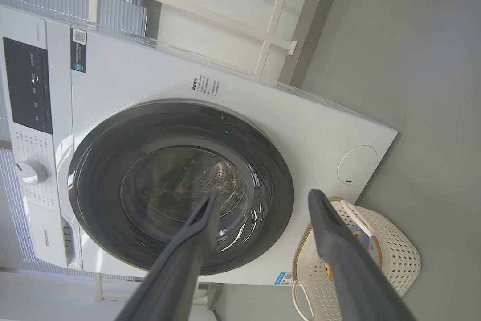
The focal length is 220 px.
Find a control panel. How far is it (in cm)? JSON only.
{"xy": [26, 84], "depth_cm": 36.8}
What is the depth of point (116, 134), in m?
0.38
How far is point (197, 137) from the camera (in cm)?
41.3
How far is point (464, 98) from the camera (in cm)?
41.8
